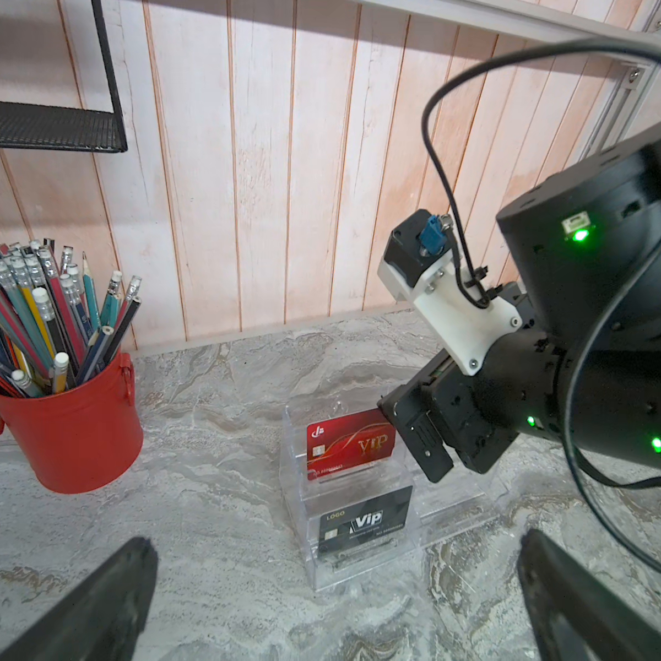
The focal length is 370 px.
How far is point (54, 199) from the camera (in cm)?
37.4
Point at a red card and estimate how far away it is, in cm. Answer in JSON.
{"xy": [353, 439], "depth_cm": 31.5}
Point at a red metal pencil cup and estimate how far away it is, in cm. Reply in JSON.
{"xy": [78, 432], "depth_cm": 28.9}
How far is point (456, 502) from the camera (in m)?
0.36
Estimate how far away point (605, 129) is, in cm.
61.3
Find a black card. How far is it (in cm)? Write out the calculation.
Pixel: (375, 517)
Edges: (319, 537), (408, 506)
Size in pixels = √((408 - 319)² + (537 - 506)²) = 94 px
Real size ≈ 8.1 cm
Distance from the camera = focal length · real size / size in pixels = 370 · 8.1 / 94 = 31.9 cm
